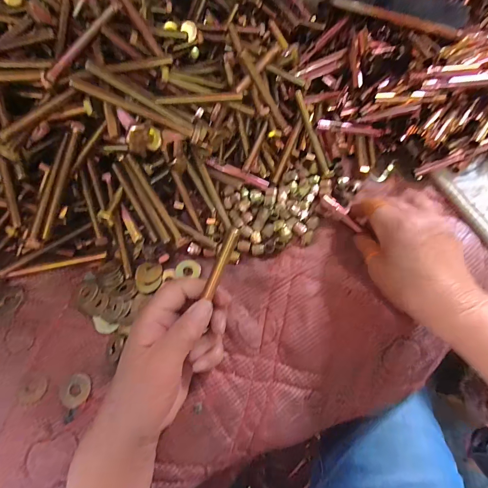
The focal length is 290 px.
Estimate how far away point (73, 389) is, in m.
0.240
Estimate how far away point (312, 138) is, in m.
0.332
